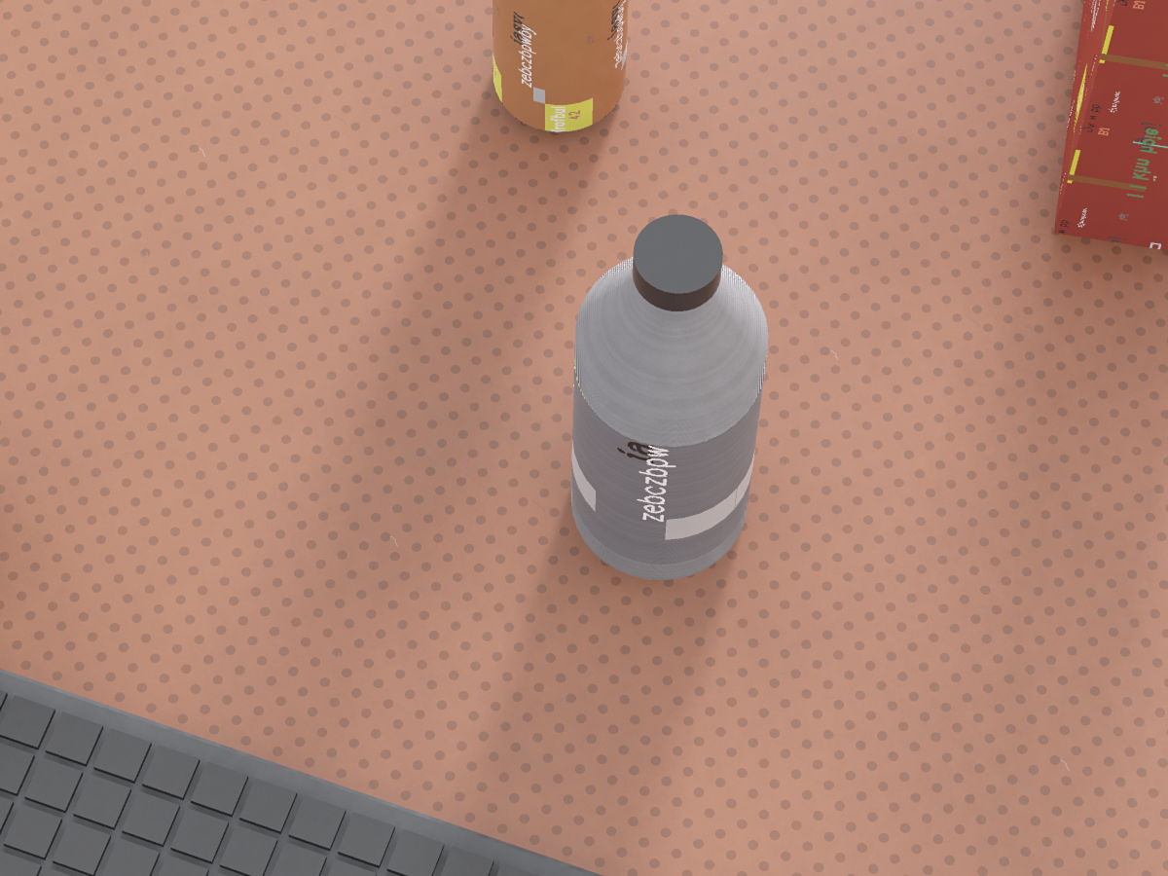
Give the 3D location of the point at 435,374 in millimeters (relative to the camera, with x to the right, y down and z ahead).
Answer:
(-57, -25, 1423)

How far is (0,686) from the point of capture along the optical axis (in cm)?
134.9

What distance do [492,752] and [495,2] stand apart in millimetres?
289

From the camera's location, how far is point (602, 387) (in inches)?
49.85

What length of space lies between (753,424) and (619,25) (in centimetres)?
19.4

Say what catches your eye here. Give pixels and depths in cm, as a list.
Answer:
- bottle (666, 404): 125.9 cm

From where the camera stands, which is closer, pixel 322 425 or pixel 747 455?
pixel 747 455

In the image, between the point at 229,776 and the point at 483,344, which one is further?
the point at 483,344

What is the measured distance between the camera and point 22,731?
52.71 inches

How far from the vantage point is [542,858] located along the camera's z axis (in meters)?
1.324

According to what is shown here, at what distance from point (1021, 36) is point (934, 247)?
4.15 inches

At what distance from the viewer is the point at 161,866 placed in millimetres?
1320

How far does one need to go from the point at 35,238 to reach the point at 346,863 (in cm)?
29.5

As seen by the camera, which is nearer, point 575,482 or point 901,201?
point 575,482

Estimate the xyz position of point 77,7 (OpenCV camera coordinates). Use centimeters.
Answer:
(-20.6, -17.5, 149.3)

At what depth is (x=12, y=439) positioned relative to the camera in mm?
1408

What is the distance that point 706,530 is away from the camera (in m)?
1.355

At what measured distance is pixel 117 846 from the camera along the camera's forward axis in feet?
4.332
